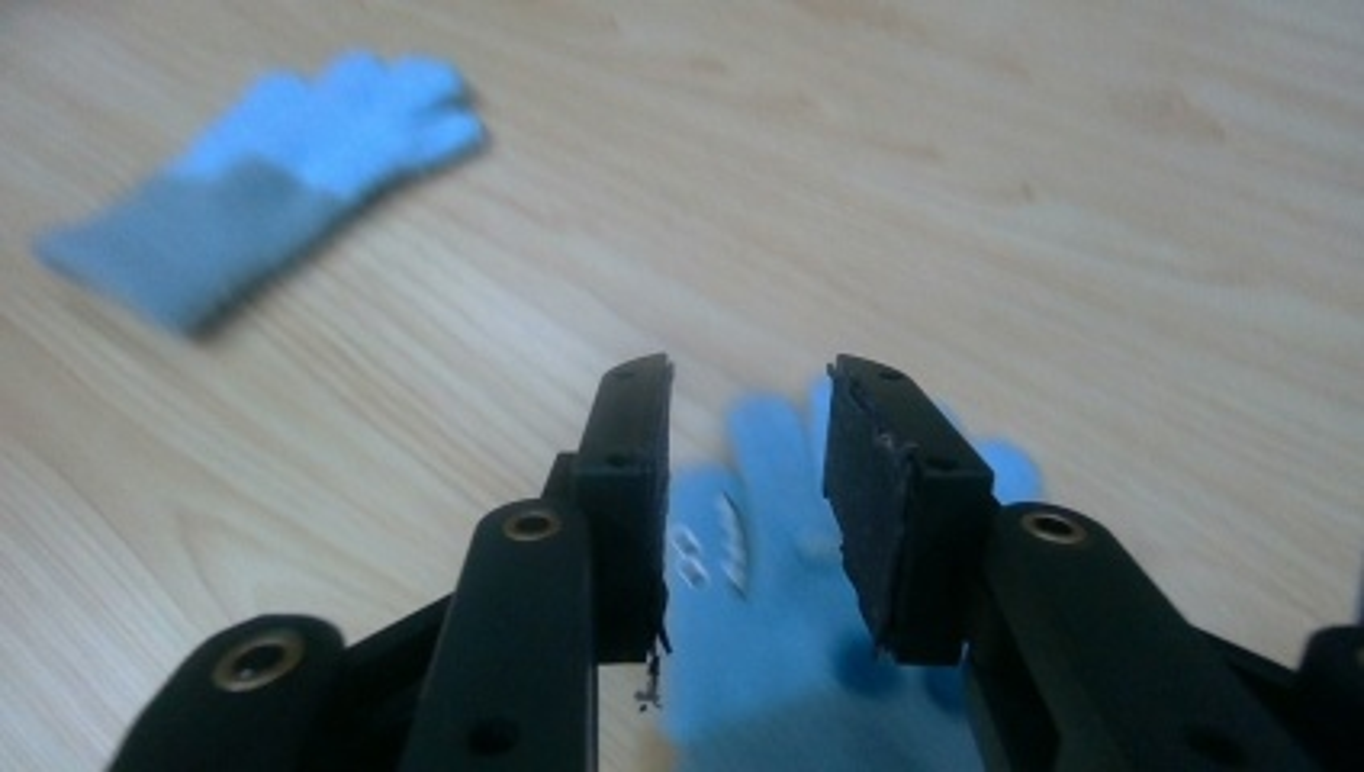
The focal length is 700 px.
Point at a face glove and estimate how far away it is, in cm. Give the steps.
Pixel: (329, 136)
Edge pixels: (99, 291), (443, 64)
Apparent span = √((443 - 99)² + (291 - 64)²) = 412 px
Physical span ≈ 13.0 cm
Depth = focal length × physical span / apparent span = 700 × 13.0 / 412 = 22.1 cm
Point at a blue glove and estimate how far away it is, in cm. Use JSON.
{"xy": [789, 699], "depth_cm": 14.1}
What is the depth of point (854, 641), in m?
0.147
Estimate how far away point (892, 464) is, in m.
0.079
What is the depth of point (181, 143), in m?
0.244
